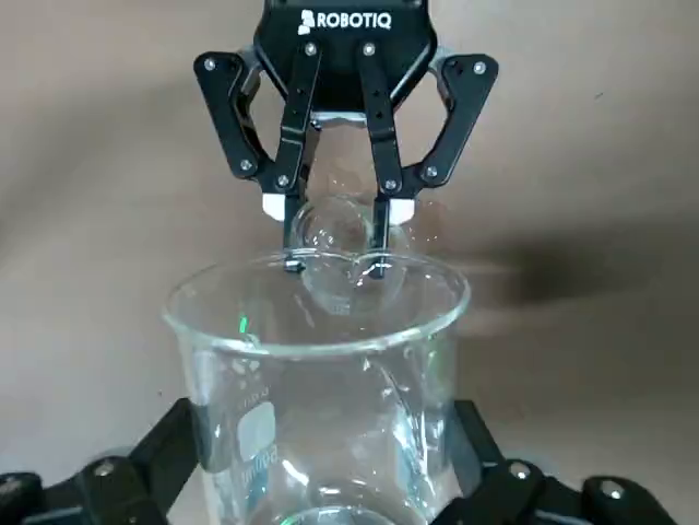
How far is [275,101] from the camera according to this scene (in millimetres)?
368

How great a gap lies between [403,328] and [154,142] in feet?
0.929

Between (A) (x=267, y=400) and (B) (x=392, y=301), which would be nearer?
(A) (x=267, y=400)

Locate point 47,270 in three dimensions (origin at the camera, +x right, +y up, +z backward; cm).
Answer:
(-26.3, -0.2, -36.3)

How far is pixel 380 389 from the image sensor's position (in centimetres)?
19.1

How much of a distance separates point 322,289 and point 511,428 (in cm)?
23.1

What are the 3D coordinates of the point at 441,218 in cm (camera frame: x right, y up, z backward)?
(7.6, 4.3, -35.9)

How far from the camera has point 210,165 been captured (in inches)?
14.43

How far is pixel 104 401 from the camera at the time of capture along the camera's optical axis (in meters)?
0.354

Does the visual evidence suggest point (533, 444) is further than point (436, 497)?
Yes

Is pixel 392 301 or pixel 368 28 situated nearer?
pixel 368 28

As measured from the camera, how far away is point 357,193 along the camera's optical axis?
363 mm

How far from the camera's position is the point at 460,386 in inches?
13.73

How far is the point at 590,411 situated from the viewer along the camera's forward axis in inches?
13.57

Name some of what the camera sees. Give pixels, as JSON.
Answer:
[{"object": "beaker", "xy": [316, 372]}]

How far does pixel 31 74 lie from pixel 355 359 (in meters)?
0.408

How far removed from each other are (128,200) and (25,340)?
0.148m

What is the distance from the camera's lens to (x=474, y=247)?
1.170 feet
